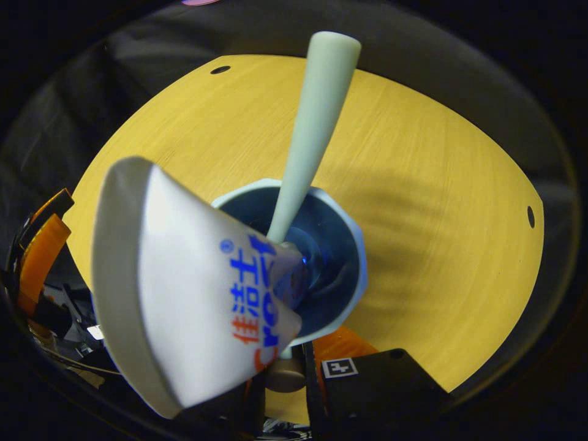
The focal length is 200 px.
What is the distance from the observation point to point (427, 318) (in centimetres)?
17.3

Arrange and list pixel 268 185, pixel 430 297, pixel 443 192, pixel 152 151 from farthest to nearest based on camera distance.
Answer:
pixel 152 151 > pixel 443 192 > pixel 430 297 > pixel 268 185

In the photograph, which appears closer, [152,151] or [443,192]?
[443,192]

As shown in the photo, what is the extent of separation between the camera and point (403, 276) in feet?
0.636

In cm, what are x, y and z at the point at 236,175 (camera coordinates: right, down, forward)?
(-7.1, -6.4, 23.3)

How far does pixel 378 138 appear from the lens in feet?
0.807

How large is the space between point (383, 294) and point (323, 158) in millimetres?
198

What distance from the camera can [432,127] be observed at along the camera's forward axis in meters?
0.256

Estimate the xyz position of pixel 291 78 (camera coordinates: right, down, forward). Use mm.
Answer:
(2, -320, 292)

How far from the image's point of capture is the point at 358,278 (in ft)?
0.235

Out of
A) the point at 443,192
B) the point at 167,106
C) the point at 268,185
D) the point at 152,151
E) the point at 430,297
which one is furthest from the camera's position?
the point at 167,106

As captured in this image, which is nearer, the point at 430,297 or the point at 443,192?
the point at 430,297

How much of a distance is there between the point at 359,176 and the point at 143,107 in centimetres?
52.7

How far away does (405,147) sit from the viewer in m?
0.241

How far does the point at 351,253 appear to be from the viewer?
0.081m

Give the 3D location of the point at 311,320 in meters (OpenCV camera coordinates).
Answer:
(0.008, 0.051, 0.078)

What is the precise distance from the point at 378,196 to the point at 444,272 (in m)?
0.144

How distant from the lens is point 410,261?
19.8cm

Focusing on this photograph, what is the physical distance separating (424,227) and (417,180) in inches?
2.91

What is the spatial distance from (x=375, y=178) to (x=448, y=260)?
0.520 feet

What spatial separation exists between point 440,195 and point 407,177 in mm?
59

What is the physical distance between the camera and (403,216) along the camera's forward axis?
0.700 feet
